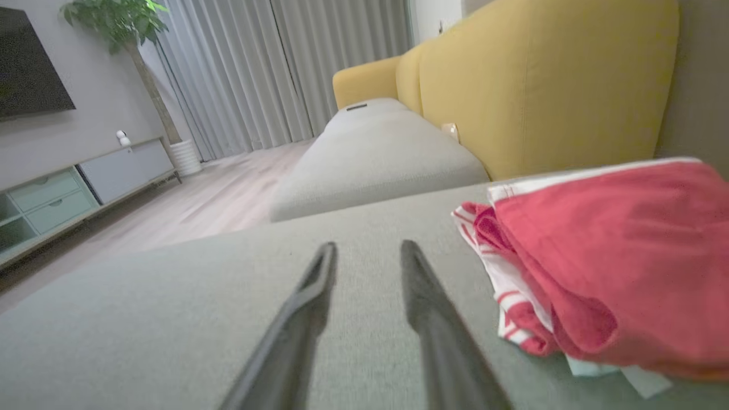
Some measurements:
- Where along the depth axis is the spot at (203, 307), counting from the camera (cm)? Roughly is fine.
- about 29 cm
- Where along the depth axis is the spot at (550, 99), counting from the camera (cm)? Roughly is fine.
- about 51 cm
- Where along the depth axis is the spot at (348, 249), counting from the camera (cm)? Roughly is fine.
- about 33 cm
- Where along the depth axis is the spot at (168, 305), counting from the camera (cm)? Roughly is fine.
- about 31 cm
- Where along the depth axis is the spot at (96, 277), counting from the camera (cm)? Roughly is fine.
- about 43 cm
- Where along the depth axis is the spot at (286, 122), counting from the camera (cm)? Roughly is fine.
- about 367 cm
